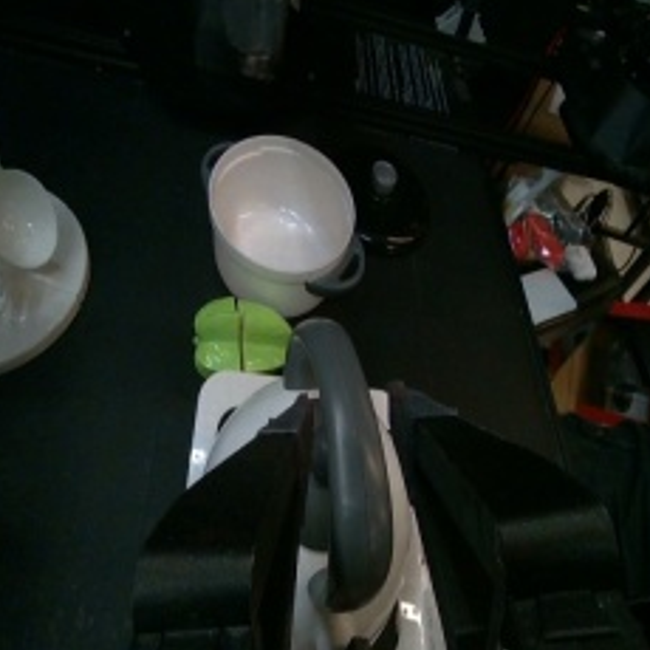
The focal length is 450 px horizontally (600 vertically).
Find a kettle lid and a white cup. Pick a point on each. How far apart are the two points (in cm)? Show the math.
Kettle lid: pixel (391, 185), depth: about 46.2 cm
White cup: pixel (275, 216), depth: about 42.8 cm
Offset in the image plane: about 12.0 cm
Depth offset = 46.2 - 42.8 = 3.4 cm
Straight-line distance = sqrt(offset in the image plane^2 + depth offset^2) = sqrt(12.0^2 + 3.4^2) = 12.5 cm
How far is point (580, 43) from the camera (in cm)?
68.3
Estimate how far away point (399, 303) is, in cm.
42.8
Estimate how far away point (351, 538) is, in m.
0.16
